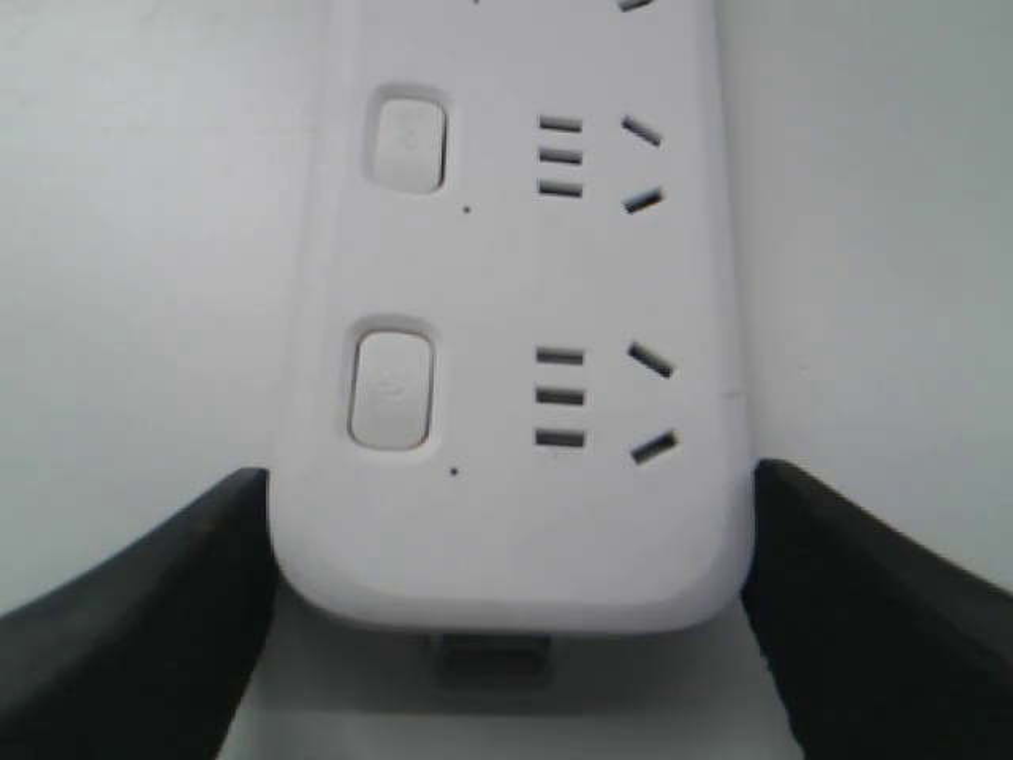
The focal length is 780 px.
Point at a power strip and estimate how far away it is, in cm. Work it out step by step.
Position in the image: (515, 442)
Edge pixels: (296, 316), (735, 316)
Apparent size = 735 - 296 = 439 px
Real size ~ 6.9 cm
Distance = focal length * real size / apparent size = 780 * 6.9 / 439 = 12.3 cm
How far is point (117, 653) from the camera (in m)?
0.075
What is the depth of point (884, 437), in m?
0.154
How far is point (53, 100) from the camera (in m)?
0.151
